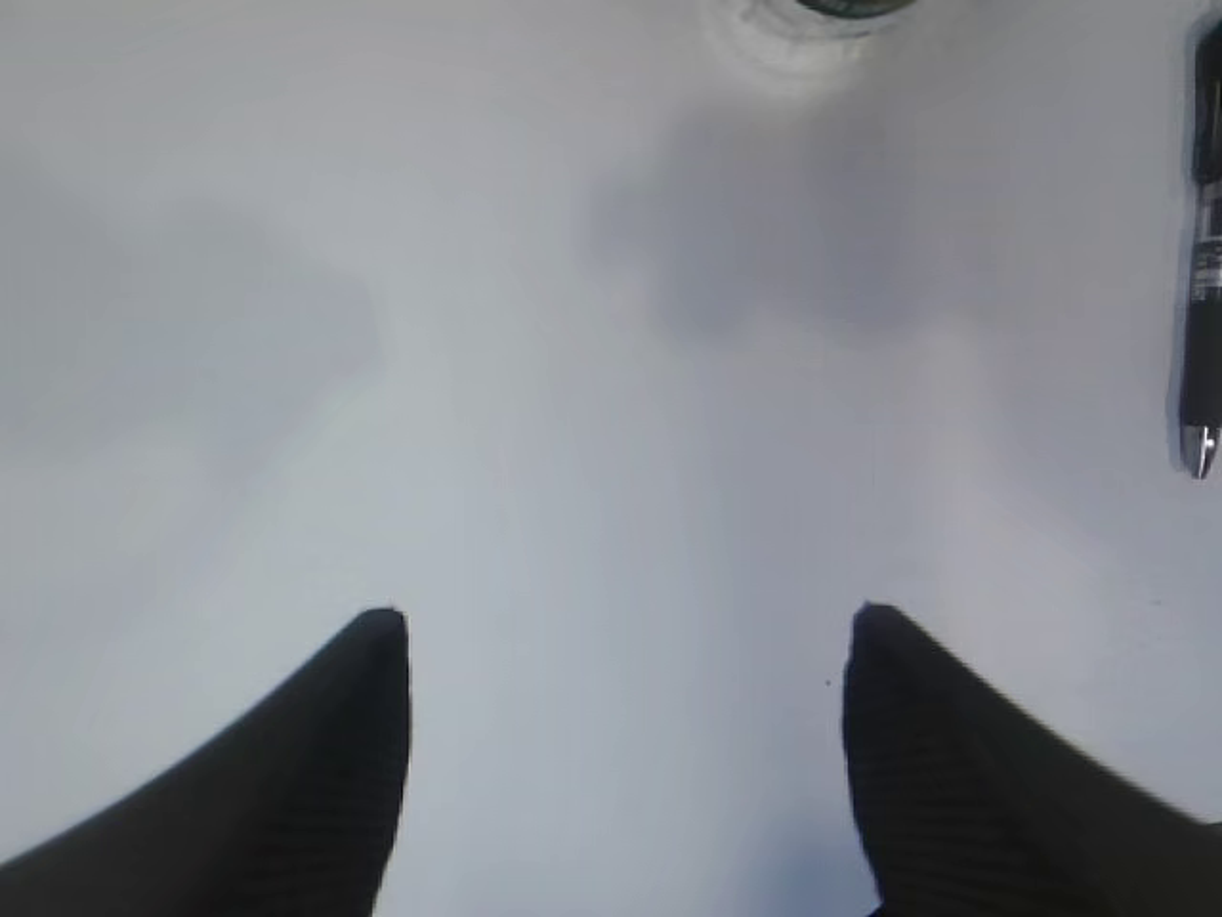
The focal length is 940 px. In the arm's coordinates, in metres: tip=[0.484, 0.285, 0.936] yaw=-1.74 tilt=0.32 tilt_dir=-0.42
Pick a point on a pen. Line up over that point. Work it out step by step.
Pen: at (1194, 400)
Going straight down, the gripper lands at: (577, 502)
Gap right in the picture ≈ 0.188 m
Gap up in the picture ≈ 0.032 m
Picture right, in the arm's axes = (cos(yaw), sin(yaw)) = (cos(-1.74), sin(-1.74)) = (-0.168, -0.986)
Picture up, in the arm's axes = (-sin(yaw), cos(yaw)) = (0.986, -0.168)
Move = gap right × picture right + gap up × picture up = 0.188 × (-0.168, -0.986) + 0.032 × (0.986, -0.168) = (0.000, -0.191) m
New position = tip + move = (0.484, 0.285) + (0.000, -0.191) = (0.484, 0.094) m
Distance to move = √(0.000² + (-0.191)²) = 0.191 m
Already lined up (within 0.02 m)? 0.191 ≥ 0.02, so no
